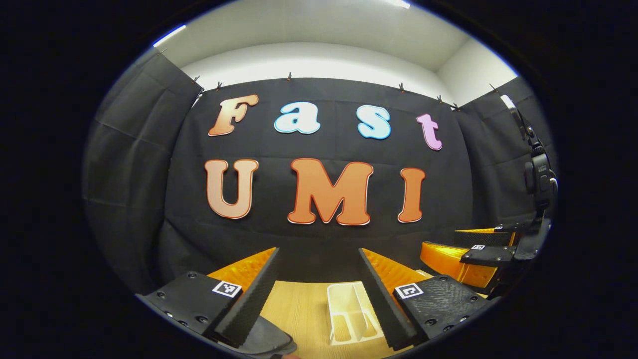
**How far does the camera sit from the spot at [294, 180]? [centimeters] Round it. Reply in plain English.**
The spot at [294, 180] is at a depth of 73cm.

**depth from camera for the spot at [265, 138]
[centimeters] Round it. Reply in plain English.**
The spot at [265, 138] lies at roughly 75cm from the camera.

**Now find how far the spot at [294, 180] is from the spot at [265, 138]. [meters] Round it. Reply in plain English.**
The spot at [265, 138] and the spot at [294, 180] are 0.29m apart.

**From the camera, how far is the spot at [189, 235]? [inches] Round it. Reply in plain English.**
The estimated depth of the spot at [189, 235] from the camera is 27in.

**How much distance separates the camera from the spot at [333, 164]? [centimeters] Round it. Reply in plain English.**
The distance from the camera to the spot at [333, 164] is 75cm.

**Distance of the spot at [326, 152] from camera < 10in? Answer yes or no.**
No.

